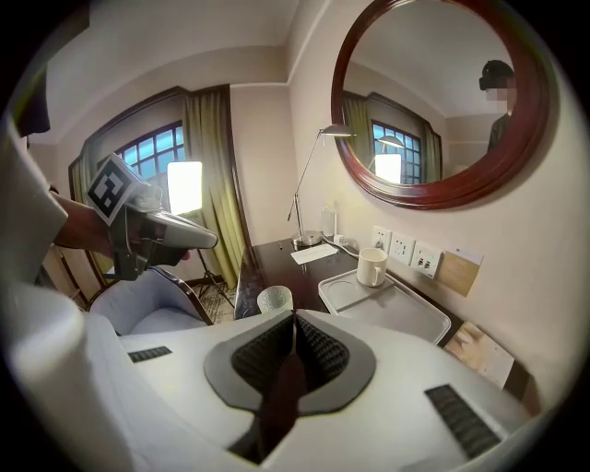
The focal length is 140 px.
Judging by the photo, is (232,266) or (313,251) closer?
(313,251)

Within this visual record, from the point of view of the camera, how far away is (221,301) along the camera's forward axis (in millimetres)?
1310

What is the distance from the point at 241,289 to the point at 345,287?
1.171ft

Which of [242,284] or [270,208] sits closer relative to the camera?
[242,284]

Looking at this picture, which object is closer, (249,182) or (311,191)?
(311,191)

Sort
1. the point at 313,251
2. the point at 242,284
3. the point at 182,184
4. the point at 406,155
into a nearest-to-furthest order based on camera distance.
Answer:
the point at 406,155
the point at 242,284
the point at 313,251
the point at 182,184

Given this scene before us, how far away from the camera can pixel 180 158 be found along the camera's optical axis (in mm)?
1129

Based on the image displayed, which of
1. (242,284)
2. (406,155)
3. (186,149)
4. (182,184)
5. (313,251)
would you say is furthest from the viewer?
(186,149)

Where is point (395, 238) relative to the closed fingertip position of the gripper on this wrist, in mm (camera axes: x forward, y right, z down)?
(315, 350, -51)

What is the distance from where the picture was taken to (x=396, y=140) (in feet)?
1.057

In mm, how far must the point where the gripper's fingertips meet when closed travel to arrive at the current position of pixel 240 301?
380

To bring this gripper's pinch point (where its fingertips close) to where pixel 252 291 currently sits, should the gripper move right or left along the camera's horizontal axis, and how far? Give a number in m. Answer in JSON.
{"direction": "left", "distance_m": 0.149}

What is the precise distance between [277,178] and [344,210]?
2.773ft

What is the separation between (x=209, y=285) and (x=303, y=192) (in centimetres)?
162.7

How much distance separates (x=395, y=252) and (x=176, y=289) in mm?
1146

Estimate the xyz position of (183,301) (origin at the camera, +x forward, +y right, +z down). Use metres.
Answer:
(0.696, -0.724, 0.412)

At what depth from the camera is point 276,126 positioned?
112.9 centimetres

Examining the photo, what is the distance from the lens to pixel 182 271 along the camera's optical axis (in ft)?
4.883

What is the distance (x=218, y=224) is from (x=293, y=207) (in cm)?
81.9

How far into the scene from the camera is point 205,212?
49.41 inches

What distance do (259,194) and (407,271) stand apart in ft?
4.204

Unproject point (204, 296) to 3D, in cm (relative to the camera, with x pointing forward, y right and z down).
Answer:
(139.2, -109.8, 69.6)

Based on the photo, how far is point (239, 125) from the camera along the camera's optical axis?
3.451ft

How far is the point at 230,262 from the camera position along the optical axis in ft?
4.914

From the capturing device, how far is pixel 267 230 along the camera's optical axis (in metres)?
1.419

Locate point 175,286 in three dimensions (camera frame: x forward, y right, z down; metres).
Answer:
(0.661, -0.741, 0.297)

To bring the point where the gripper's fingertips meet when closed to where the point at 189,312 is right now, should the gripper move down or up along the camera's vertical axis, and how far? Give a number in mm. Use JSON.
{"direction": "down", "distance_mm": 447}
